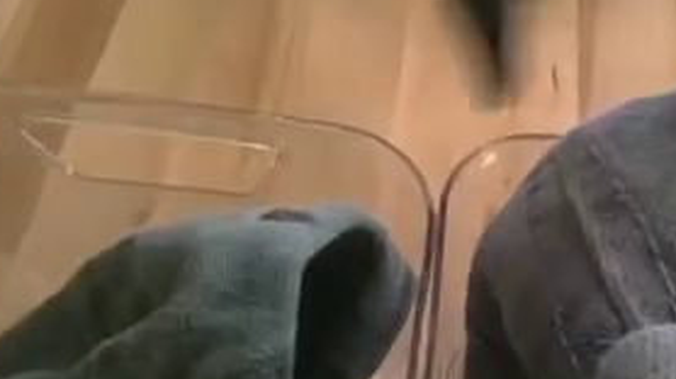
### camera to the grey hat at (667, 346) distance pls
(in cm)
That's 7cm.

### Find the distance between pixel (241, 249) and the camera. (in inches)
Roughly 5in from the viewpoint.

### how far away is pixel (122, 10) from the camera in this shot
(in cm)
Maybe 42cm.

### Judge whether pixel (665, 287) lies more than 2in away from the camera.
yes

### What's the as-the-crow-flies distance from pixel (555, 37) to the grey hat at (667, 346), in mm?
Around 373mm.

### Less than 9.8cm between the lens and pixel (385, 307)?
no

